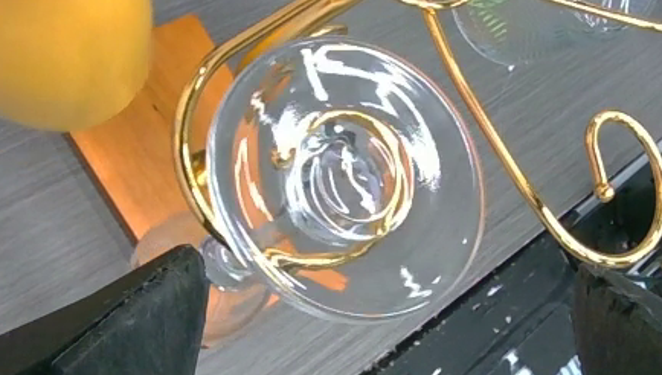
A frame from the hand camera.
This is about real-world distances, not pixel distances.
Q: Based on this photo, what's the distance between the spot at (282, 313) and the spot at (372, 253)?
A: 364 millimetres
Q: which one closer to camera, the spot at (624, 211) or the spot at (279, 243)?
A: the spot at (279, 243)
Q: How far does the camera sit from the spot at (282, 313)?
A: 494 millimetres
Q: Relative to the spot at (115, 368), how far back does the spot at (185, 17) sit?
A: 392 millimetres
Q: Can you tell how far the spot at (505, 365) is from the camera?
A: 553 millimetres
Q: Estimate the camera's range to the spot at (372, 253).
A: 141 millimetres
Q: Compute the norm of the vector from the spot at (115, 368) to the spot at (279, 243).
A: 41 millimetres
